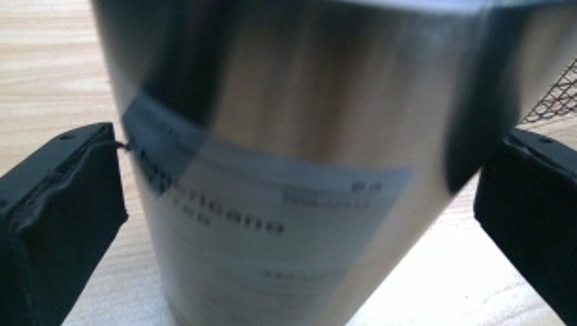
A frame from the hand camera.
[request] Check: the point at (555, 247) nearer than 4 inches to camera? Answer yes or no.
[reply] yes
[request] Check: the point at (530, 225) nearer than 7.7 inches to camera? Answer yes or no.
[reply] yes
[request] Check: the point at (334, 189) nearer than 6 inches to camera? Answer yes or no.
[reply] yes
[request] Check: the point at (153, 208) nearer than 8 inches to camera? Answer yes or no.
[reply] yes
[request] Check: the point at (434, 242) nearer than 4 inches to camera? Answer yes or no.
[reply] no
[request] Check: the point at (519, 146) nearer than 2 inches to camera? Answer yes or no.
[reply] no
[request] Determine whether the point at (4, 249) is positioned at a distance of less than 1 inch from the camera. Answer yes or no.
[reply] no
